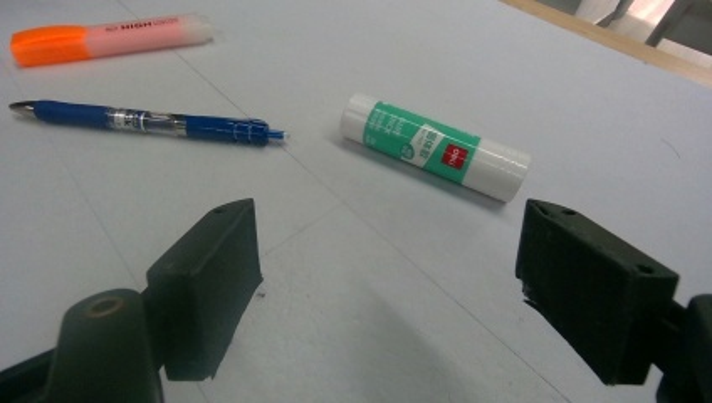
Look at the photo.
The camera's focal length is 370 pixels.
A grasp on the glue stick at (465, 158) requires a jaw opening of about 2 cm.
Looking at the glue stick at (465, 158) and the orange highlighter, the camera sits closer to the glue stick.
The estimated length of the glue stick at (465, 158) is 9 cm.
The blue pen lies at roughly 20 cm from the camera.
